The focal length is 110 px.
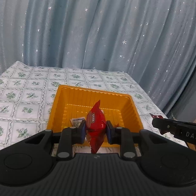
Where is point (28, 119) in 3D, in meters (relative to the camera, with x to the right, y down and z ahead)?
(-0.222, 0.071, 0.307)

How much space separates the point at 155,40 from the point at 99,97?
2.435 ft

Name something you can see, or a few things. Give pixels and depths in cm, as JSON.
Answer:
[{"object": "orange tray", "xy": [75, 96], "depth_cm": 39.5}]

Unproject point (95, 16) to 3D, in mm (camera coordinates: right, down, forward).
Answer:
(-16, -455, 509)

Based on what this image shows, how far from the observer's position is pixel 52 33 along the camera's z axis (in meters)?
0.552

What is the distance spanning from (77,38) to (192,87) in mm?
1242

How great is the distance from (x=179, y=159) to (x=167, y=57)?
1113 millimetres

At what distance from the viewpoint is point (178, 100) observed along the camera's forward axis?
1138 mm

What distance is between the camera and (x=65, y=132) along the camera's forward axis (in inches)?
3.52

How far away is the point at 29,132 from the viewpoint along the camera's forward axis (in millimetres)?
277

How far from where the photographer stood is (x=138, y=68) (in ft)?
2.958

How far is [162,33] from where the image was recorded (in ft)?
2.261

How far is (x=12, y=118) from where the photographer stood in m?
0.284

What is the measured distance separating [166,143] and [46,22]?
69.7 centimetres

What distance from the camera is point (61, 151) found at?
0.209 feet

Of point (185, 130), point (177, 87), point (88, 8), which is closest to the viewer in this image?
point (185, 130)

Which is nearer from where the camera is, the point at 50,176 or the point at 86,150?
the point at 50,176

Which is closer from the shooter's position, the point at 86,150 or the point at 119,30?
the point at 86,150
